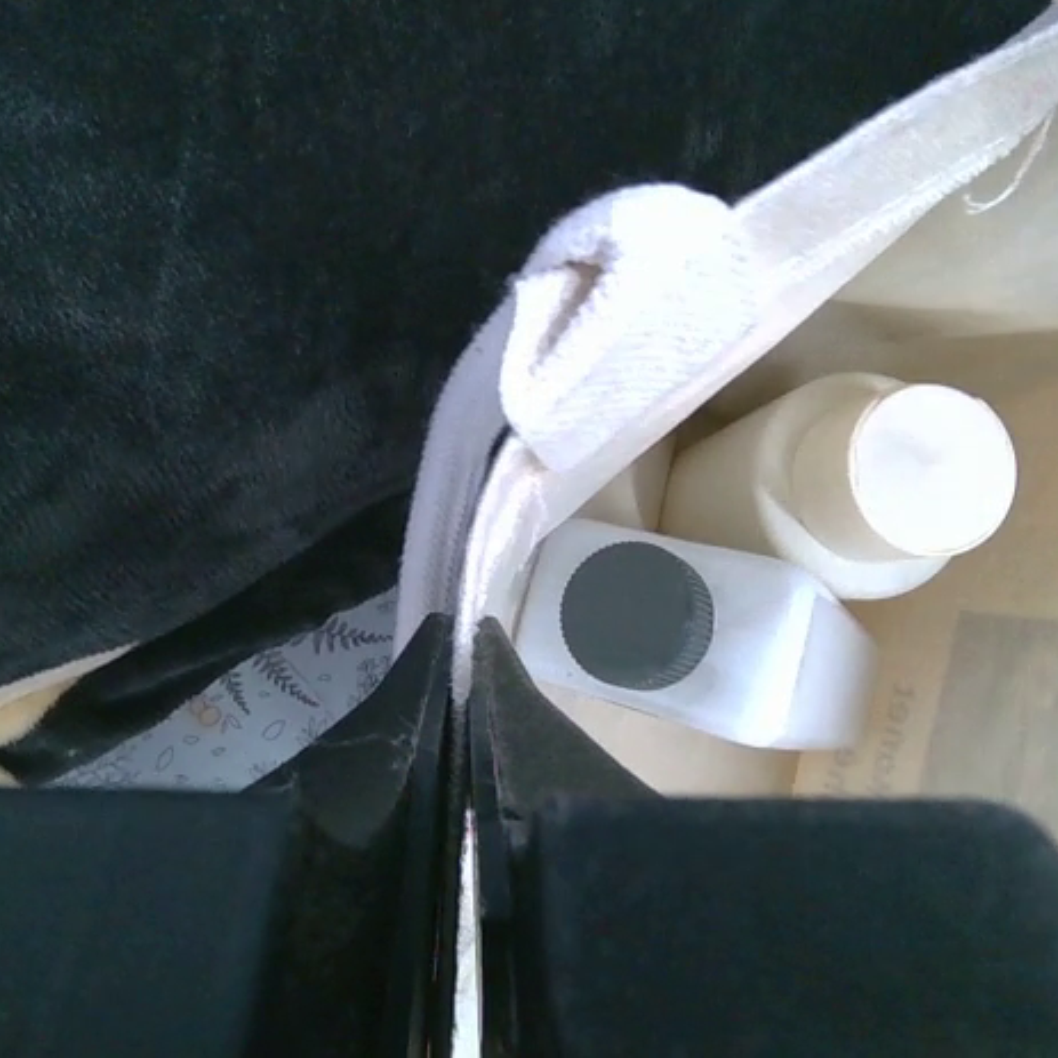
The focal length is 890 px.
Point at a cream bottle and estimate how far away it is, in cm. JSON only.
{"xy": [864, 476], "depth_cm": 22.8}
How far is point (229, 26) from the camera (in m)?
0.155
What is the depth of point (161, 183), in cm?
16.2
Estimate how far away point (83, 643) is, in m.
0.239
